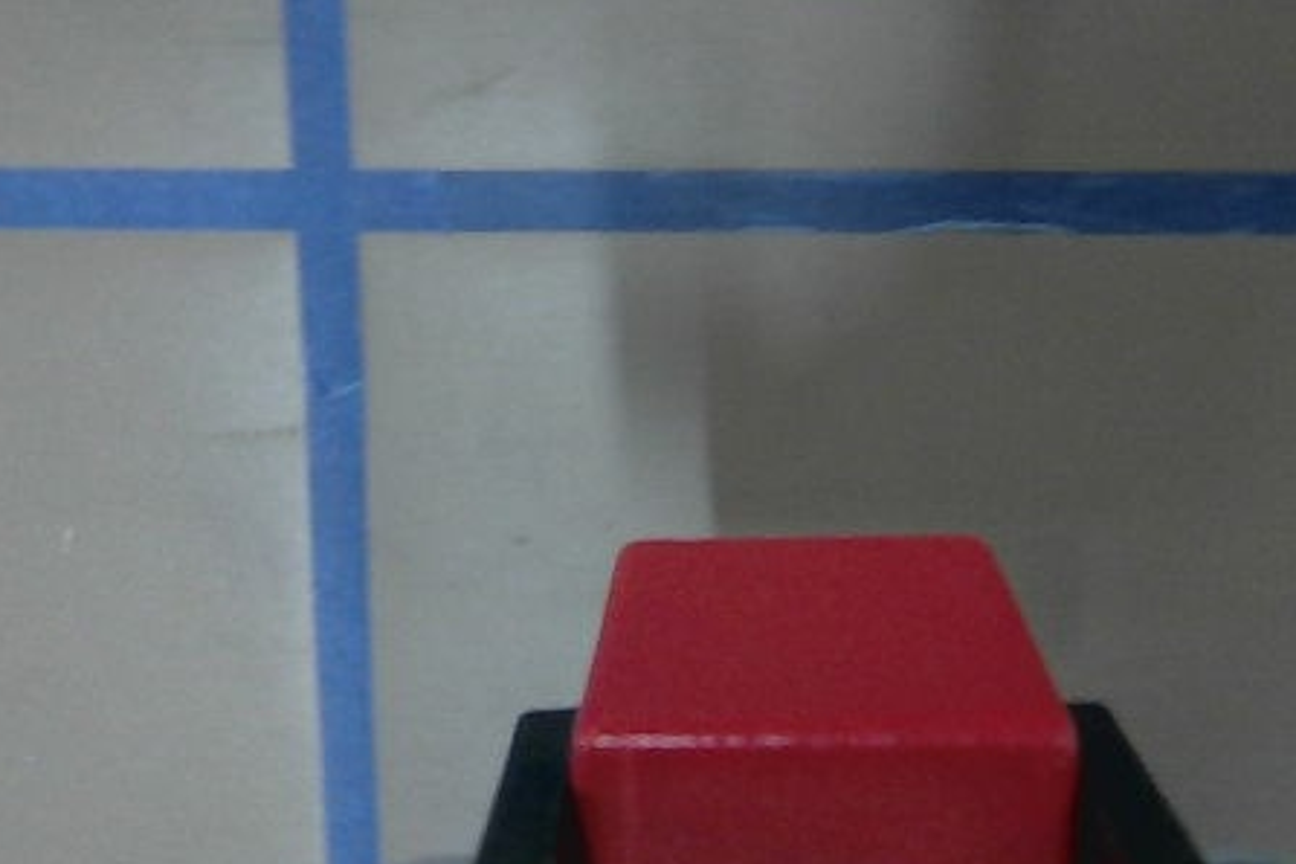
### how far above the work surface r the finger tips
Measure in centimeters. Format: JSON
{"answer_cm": 7.5}

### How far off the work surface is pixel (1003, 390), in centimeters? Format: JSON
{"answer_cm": 0.0}

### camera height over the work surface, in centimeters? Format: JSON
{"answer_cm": 22.0}

